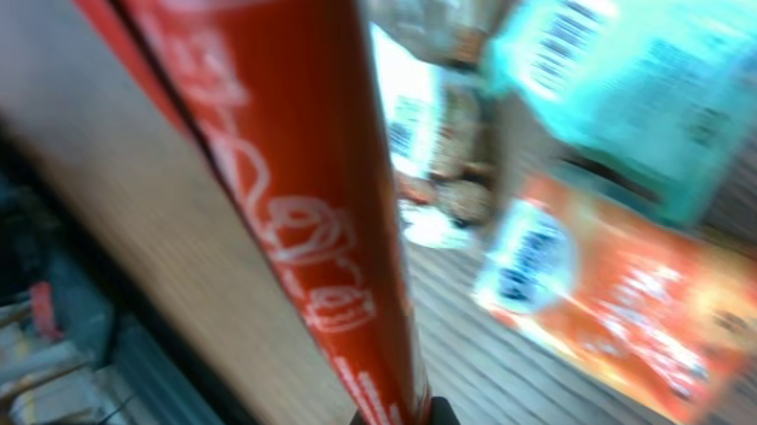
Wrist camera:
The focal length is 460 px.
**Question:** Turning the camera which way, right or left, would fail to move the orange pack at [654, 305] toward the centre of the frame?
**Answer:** left

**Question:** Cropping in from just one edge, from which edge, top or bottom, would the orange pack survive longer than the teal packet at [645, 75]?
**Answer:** top

